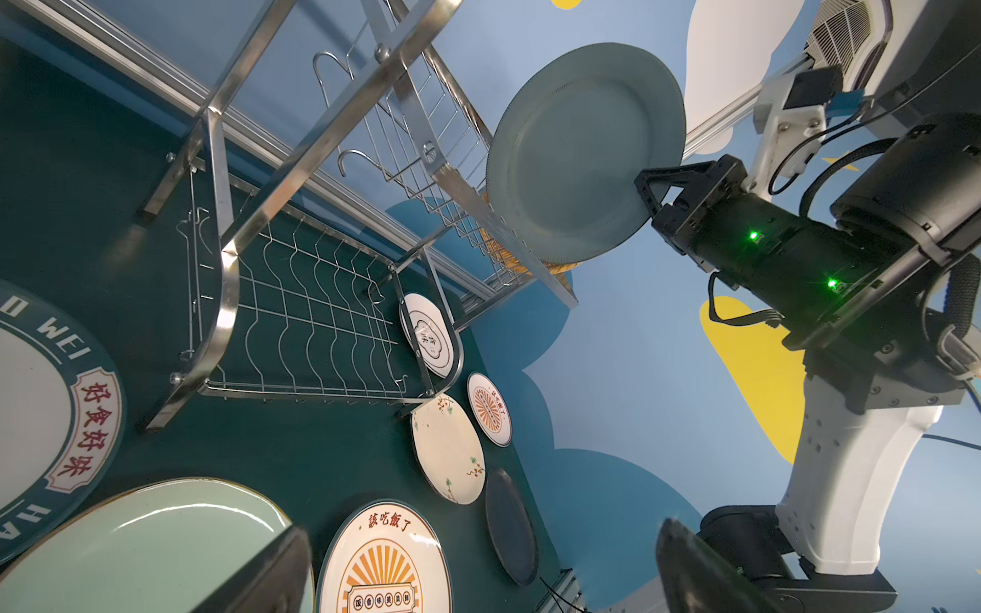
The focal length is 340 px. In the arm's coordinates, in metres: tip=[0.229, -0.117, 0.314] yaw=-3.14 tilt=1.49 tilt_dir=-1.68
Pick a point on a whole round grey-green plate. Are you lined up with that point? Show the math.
Whole round grey-green plate: pixel (579, 154)
Going straight down, the gripper lands: below the image
Gap right in the image ≈ 0.037 m
Gap up in the image ≈ 0.351 m
Image right, in the arm's axes = (cos(yaw), sin(yaw)) = (cos(-3.14), sin(-3.14)) = (-1.000, -0.002)
Image up, in the arm's axes = (-sin(yaw), cos(yaw)) = (0.002, -1.000)
Move = gap right × image right + gap up × image up = 0.037 × (-1.000, -0.002) + 0.351 × (0.002, -1.000) = (-0.036, -0.351) m
New position = tip + move = (0.229, -0.117) + (-0.036, -0.351) = (0.193, -0.468) m
Length of the move = √((-0.036)² + (-0.351)²) = 0.353 m
Lined up (within 0.02 m)? 0.353 ≥ 0.02, so no
